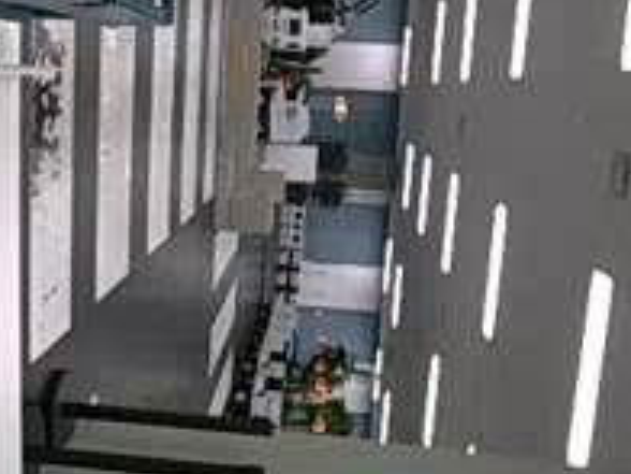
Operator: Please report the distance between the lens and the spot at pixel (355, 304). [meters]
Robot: Its depth is about 11.662 meters.
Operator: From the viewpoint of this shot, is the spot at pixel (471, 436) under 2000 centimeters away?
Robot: Yes.
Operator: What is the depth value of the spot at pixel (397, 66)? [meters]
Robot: 11.294 meters from the camera.
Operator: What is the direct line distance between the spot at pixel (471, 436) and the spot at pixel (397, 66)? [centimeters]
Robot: approx 634.8 centimeters
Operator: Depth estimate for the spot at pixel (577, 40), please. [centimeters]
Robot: Roughly 491.3 centimeters from the viewpoint.
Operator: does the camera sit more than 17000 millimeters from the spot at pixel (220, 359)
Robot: No.
